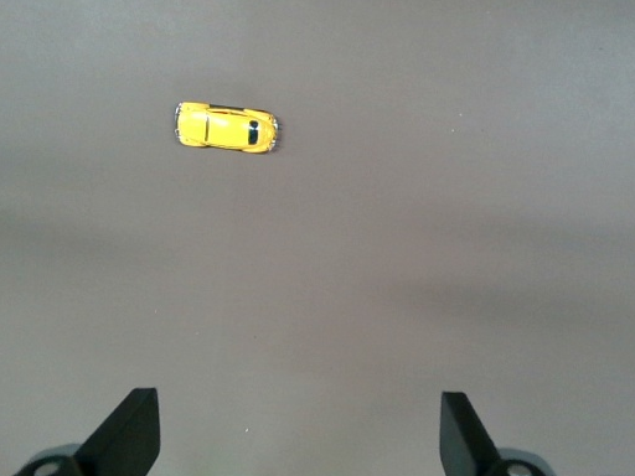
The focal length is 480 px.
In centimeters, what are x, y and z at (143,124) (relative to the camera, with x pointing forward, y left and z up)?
(54.8, 19.7, 12.9)

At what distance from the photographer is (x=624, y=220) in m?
0.551

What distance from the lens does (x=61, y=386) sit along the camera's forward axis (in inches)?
25.69

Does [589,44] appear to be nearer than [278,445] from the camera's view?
Yes

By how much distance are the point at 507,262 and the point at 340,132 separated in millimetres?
255

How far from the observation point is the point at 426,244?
0.571 meters

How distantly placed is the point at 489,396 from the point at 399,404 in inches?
4.64

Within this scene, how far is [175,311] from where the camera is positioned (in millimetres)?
613

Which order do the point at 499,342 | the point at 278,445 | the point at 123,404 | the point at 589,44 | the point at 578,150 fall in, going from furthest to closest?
the point at 278,445, the point at 499,342, the point at 578,150, the point at 589,44, the point at 123,404

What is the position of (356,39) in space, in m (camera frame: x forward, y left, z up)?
(0.510, -0.042, 0.214)

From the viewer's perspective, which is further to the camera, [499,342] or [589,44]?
[499,342]

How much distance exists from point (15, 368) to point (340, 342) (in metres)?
0.431

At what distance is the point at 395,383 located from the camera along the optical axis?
0.628m

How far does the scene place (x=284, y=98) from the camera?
20.95 inches

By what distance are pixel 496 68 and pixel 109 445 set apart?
51.8cm

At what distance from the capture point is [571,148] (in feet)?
1.740

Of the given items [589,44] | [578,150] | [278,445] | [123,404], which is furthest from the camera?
[278,445]

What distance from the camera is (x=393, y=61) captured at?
514 mm

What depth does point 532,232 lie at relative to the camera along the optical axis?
0.561m

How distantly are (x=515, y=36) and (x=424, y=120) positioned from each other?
129 mm

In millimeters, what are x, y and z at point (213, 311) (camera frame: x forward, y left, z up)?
(610, 129, -93)

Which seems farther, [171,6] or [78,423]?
[78,423]

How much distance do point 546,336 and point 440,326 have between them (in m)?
0.136
